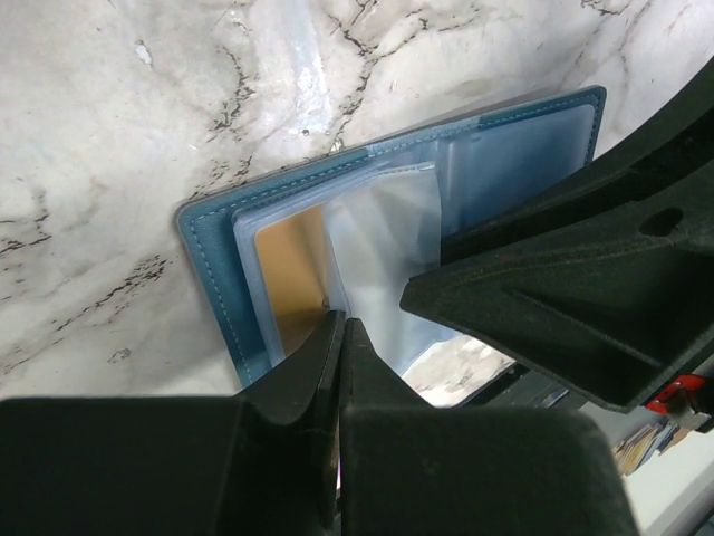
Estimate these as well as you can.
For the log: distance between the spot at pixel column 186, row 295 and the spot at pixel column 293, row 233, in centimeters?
3.6 centimeters

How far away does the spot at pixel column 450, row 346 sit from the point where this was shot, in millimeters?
223 millimeters

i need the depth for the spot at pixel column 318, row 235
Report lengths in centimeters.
13.6 centimeters

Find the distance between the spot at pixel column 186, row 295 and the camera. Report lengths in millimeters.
126 millimeters

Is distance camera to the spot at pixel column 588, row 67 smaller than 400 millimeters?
Yes

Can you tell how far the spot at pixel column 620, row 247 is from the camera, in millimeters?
113 millimeters

